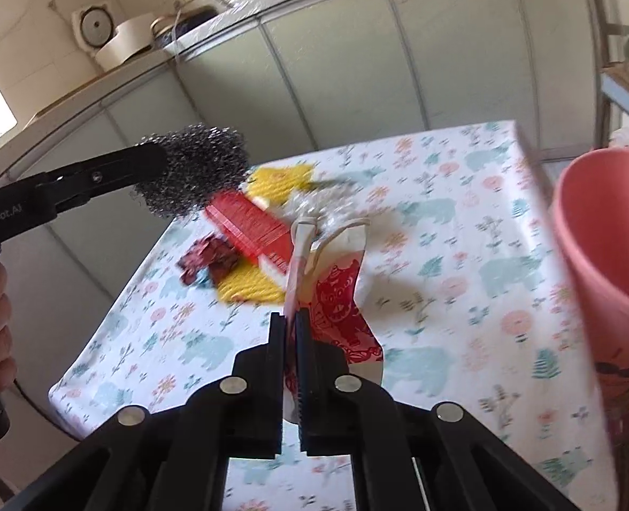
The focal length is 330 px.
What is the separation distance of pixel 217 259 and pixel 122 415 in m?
0.282

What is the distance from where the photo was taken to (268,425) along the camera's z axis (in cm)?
7.4

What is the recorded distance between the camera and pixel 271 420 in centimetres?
7.6

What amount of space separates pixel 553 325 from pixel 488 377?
5.8 centimetres

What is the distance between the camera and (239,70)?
3.118 feet

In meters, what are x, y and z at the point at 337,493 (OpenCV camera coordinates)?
(0.017, 0.142, 0.159)

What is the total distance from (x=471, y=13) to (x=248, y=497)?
3.540 feet

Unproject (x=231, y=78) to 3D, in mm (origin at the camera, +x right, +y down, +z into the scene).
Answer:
(-274, -598, 973)

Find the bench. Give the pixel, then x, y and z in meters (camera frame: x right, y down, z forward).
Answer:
[473,289], at (0.123, 0.027, 0.234)

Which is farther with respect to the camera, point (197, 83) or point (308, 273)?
point (197, 83)

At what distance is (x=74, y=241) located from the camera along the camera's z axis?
2.126ft

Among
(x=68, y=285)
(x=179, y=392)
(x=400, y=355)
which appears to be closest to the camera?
(x=400, y=355)

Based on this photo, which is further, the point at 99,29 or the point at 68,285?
the point at 99,29

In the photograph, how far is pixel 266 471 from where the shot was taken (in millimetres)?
181

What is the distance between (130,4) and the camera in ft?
3.917

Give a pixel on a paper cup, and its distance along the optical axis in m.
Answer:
[334,294], 0.134 m

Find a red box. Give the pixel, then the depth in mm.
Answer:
[251, 225], 312 mm

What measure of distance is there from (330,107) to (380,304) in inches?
35.56

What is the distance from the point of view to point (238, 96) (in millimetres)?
1023

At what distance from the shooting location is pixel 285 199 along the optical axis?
1.237ft
